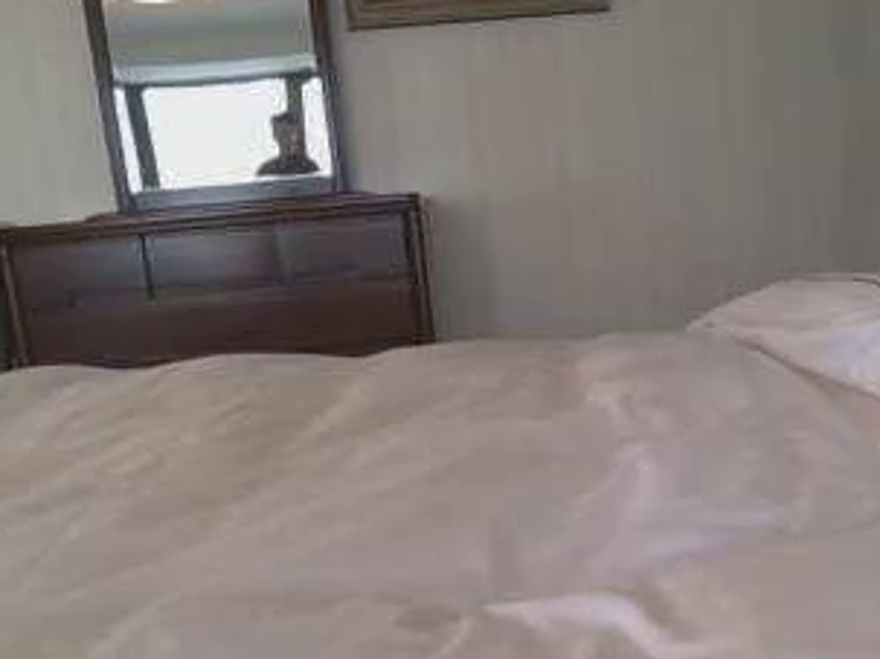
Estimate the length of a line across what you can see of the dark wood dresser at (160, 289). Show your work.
Physical size ≈ 114.9 cm
Edges: (9, 303), (426, 267)
Size in pixels = √((426 - 9)² + (303 - 267)²) = 419 px
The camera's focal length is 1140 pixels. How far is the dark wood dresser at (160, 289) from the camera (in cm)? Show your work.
Distance = focal length · physical size / size in pixels = 1140 · 114.9 / 419 = 312.6 cm
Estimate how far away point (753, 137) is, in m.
3.65
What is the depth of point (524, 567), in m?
0.67
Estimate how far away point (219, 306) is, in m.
3.16
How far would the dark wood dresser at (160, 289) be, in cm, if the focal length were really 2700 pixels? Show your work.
Distance = focal length · physical size / size in pixels = 2700 · 114.9 / 419 = 740.4 cm
